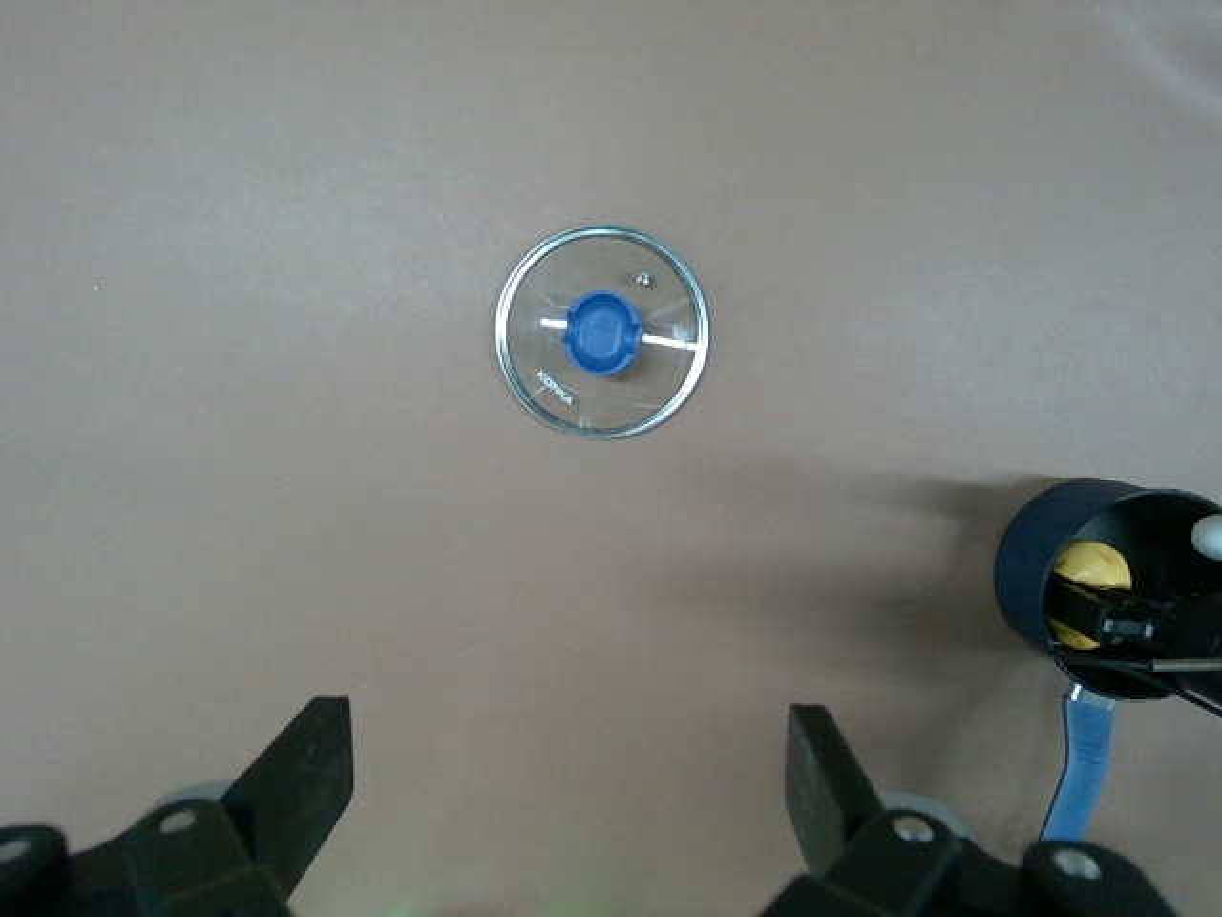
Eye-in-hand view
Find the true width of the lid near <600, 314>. I'd put it at 17.1 centimeters.
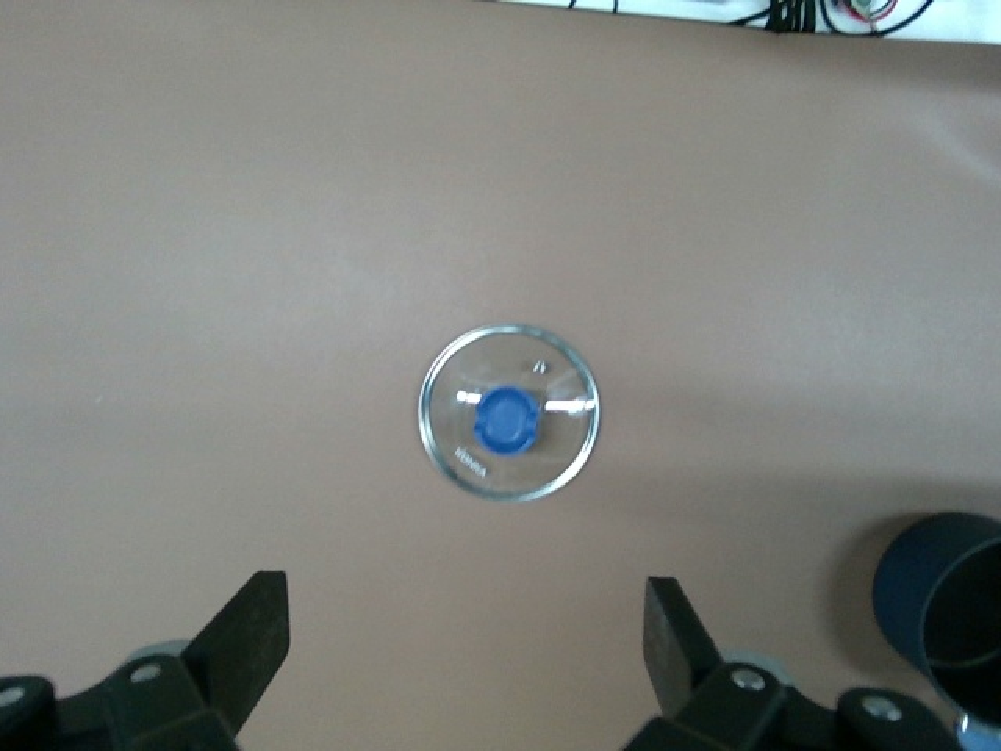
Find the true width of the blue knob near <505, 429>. I'd put it at 5.5 centimeters.
